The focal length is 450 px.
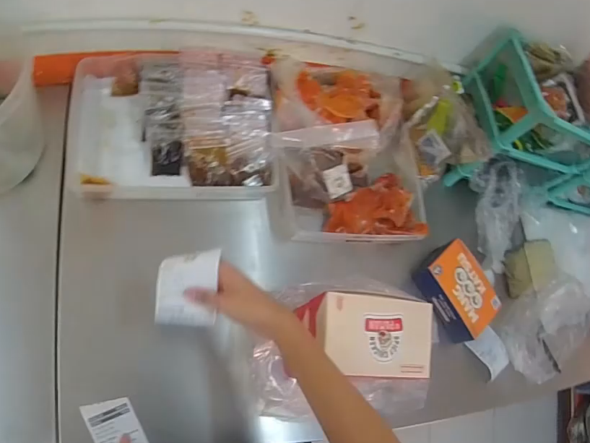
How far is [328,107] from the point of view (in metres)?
0.829

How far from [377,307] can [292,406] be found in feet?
0.641

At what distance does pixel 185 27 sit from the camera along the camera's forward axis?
2.328 feet

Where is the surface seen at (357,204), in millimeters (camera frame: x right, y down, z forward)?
(118, -32, 833)

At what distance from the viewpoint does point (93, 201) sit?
0.720 m

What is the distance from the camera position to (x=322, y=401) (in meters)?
0.458

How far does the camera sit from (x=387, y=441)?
1.364ft

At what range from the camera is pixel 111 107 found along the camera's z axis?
77.4 centimetres

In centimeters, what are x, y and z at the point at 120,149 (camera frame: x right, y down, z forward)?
(-31.0, -13.8, 75.7)

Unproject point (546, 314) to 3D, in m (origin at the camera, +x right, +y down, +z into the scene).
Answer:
(0.589, 0.181, 0.880)

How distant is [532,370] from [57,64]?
1143 mm

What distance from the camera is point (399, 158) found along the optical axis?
92.0 cm

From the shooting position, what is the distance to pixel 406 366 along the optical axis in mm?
592

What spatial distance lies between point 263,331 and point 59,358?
14.41 inches

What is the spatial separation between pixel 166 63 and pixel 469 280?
2.323 feet

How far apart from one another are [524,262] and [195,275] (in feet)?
2.379

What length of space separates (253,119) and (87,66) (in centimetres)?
33.6

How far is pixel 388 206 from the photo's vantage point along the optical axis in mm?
835
